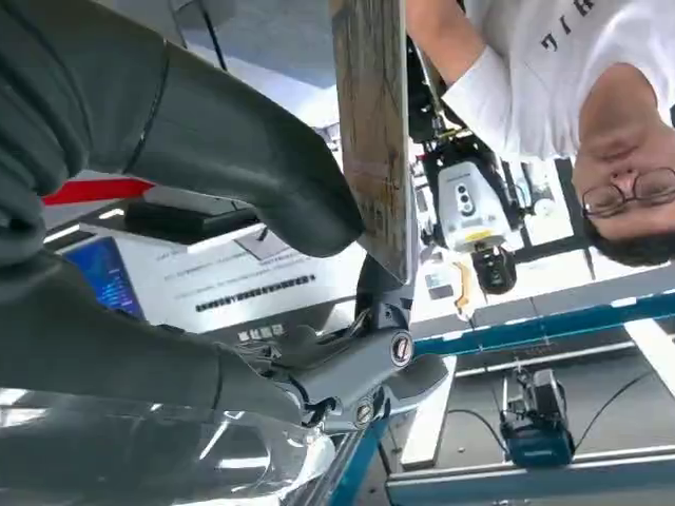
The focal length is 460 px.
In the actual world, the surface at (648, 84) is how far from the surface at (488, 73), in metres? around 0.259 m
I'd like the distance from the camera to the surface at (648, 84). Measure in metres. around 0.728 m
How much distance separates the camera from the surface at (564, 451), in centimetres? around 185.1 cm
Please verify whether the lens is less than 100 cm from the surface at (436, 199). no
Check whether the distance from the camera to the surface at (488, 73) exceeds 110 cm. no
